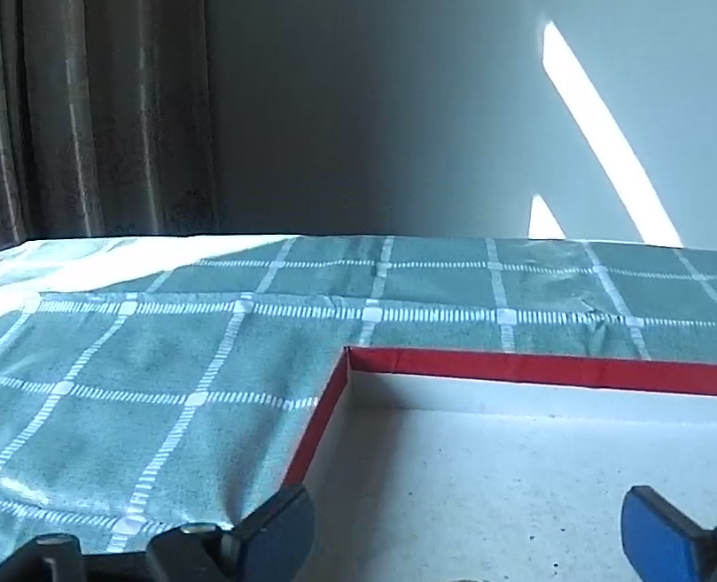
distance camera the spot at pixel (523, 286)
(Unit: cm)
The depth is 49.3 centimeters.
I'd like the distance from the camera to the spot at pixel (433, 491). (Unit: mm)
The depth is 286 millimeters.
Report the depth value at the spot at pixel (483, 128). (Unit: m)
The camera is 1.090 meters from the spot at pixel (483, 128).
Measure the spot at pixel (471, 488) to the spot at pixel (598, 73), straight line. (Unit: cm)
It's about 88.6 centimeters.
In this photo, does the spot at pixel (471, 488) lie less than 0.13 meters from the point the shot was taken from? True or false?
False
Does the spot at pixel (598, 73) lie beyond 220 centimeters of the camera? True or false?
False
